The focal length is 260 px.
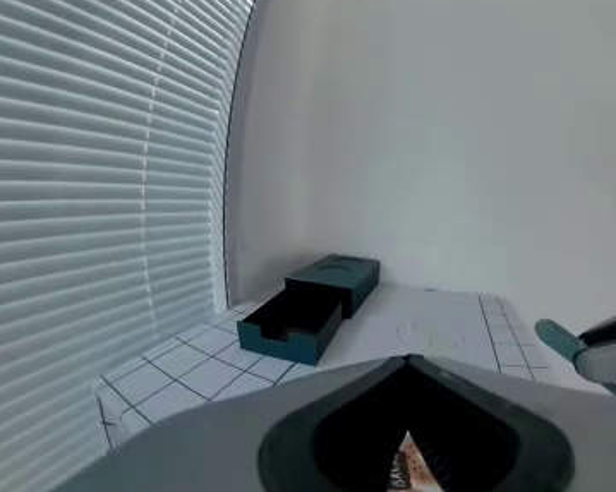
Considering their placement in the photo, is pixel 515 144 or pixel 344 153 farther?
pixel 344 153

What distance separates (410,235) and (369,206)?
13.7 cm

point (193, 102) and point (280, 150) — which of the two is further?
point (280, 150)

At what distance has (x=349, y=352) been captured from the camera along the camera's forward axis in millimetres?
388

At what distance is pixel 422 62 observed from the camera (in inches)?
21.62

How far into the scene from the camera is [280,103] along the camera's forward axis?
0.603 metres

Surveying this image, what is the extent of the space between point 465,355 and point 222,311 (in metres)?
0.476

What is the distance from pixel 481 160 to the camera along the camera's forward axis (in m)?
0.522

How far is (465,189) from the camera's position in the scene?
1.808 ft

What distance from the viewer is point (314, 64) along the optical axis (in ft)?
2.250

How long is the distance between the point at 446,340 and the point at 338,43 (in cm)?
82.5

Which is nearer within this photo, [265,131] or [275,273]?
[265,131]

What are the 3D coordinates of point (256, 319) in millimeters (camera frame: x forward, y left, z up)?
(435, 87, -119)

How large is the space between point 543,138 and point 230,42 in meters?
0.762

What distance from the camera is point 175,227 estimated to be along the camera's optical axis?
471 millimetres

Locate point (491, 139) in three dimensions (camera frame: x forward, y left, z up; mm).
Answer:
(500, -440, 273)

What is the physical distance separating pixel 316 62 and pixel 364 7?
0.749ft

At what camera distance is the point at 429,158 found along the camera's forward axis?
1.911ft

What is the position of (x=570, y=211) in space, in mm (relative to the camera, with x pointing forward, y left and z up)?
(424, -645, 85)

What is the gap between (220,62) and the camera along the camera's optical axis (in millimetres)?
465

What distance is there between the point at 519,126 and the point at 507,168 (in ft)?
0.398
